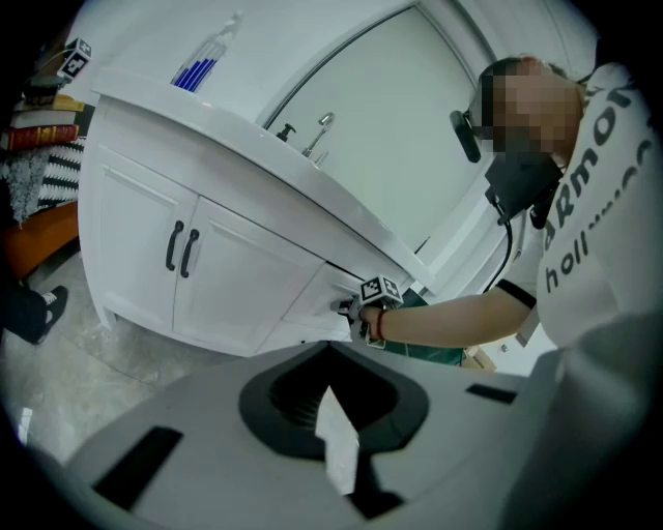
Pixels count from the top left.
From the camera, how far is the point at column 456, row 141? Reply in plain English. The distance between the lens and the point at column 456, row 141 is 87.1cm.
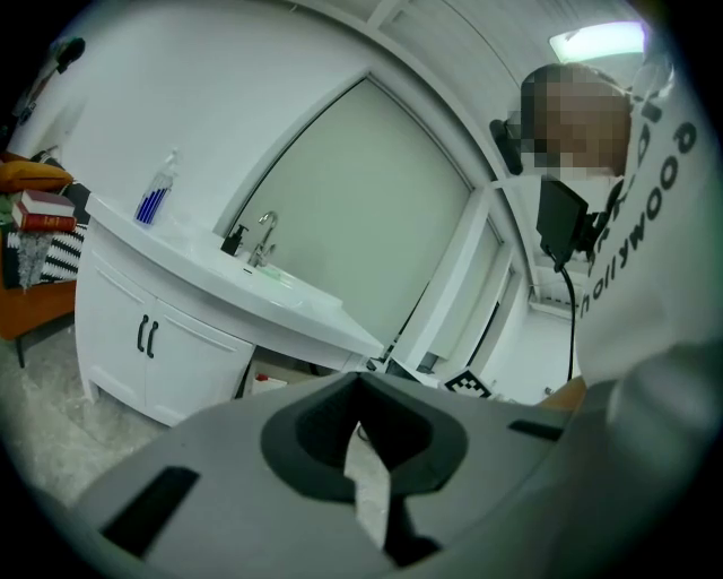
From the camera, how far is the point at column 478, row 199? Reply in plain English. The distance between the lens and the point at column 478, row 199 is 147.7cm.
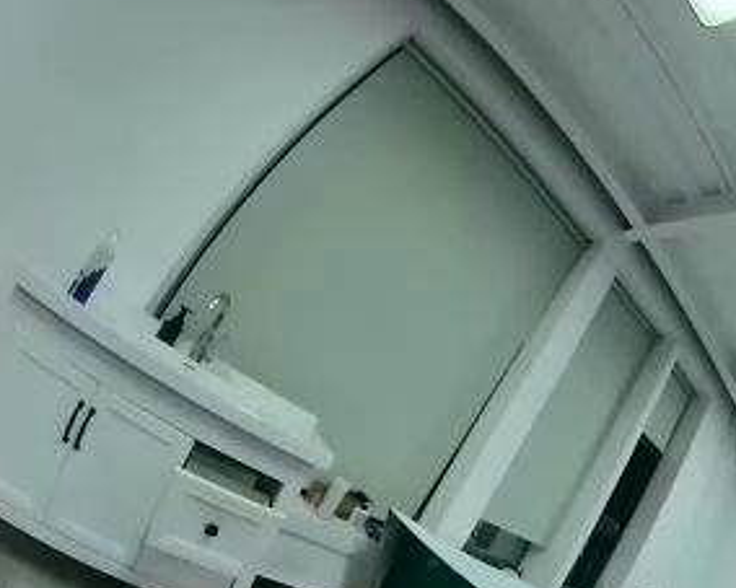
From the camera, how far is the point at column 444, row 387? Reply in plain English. The distance between the lens and the point at column 444, row 387 is 198.4cm.
